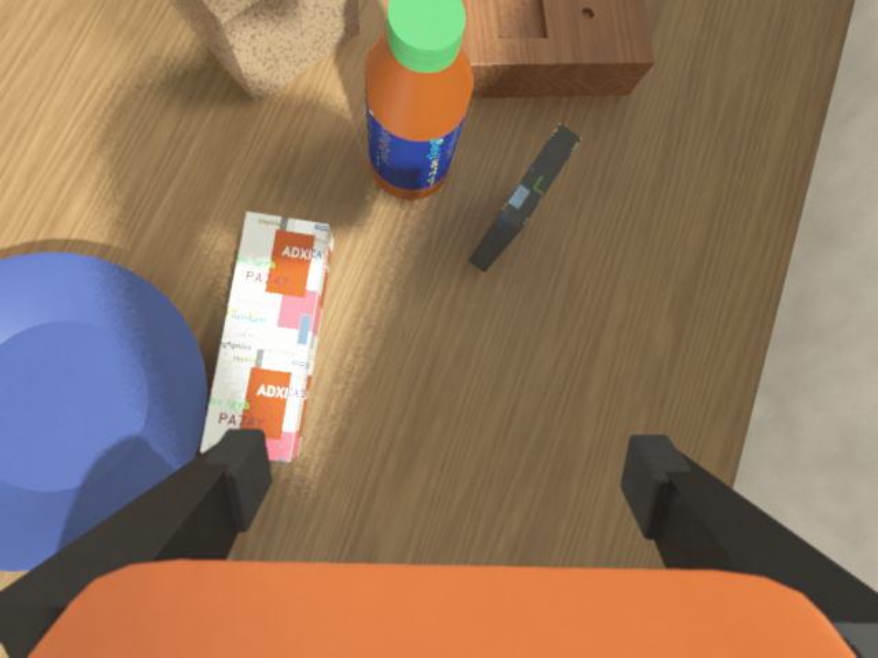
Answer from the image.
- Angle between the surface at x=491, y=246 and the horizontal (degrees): 90
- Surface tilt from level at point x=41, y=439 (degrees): 0
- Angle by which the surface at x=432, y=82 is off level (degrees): 63
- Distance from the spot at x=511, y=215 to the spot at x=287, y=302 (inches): 4.8
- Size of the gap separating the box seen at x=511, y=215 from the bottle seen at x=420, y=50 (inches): 1.6
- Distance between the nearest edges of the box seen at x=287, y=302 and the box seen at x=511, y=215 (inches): 3.2
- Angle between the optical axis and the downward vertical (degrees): 10
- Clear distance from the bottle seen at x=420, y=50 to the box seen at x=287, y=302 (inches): 1.8
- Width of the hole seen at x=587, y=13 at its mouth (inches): 0.3
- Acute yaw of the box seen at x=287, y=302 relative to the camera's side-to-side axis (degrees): 83
